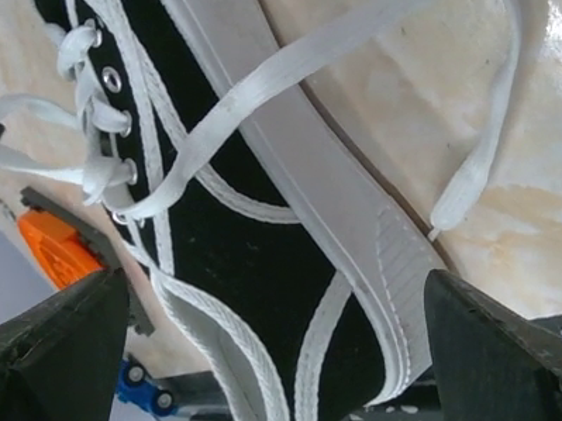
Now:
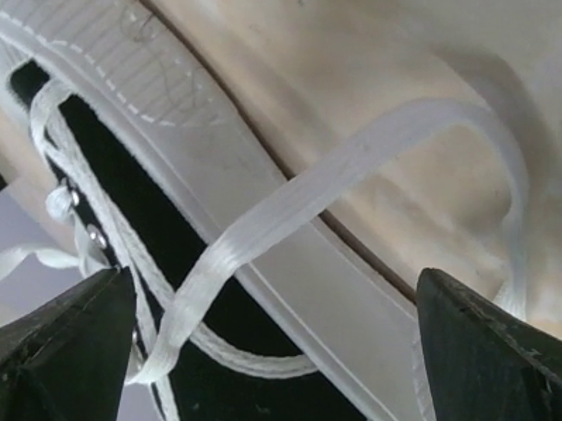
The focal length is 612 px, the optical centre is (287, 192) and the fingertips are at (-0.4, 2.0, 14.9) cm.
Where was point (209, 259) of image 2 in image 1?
[234, 95]
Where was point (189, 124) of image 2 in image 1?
out of view
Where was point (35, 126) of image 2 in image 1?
out of view
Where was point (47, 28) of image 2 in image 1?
out of view
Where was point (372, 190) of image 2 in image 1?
[367, 70]
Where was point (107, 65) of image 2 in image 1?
out of view
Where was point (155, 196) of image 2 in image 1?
[178, 45]
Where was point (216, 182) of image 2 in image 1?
[230, 43]
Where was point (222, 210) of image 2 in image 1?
[233, 68]
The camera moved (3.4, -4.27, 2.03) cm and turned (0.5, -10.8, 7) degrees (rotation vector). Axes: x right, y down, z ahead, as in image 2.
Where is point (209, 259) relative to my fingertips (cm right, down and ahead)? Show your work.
Same point in image 1: (234, 95)
Lens distortion: small
With the camera's turn undone = (234, 95) rotated by (-0.5, 10.8, -7) degrees = (338, 101)
Disparity in y = 101 - 259 = -158 px
Pixels from centre = 101 - 192 = -91 px
Depth = (focal length × move down - pixels from centre × move ahead) / disparity = (612 × (-4.27) - (-91) × 2.03) / (-158) = (-2613.24 - (-184.73)) / (-158) = -2428.51 / (-158) = 15.4 cm
Right of the camera = (x - centre x) × depth / focal length = (209 - 287) × 15.4 / 612 = -2.0 cm
Down from the camera = (y - centre y) × depth / focal length = (259 - 192) × 15.4 / 612 = 1.7 cm
Offset = (right, down, depth) - fingertips = (-2.0, 1.7, 15.4) - (-0.4, 2.0, 14.9) = (-1.6, -0.3, 0.5) cm
If I closed now, would that point be between the fingertips? maybe
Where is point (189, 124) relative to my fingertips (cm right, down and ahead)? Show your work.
Same point in image 1: out of view, so can't triangulate
Depth by eye ≈ 17.4 cm
Right of the camera = (x - centre x) × depth / focal length = (189 - 287) × 17.4 / 612 = -2.8 cm
Down from the camera = (y - centre y) × depth / focal length = (124 - 192) × 17.4 / 612 = -1.9 cm
Offset = (right, down, depth) - fingertips = (-2.8, -1.9, 17.4) - (-0.4, 2.0, 14.9) = (-2.4, -3.9, 2.5) cm
If I closed now, would that point be between the fingertips? no
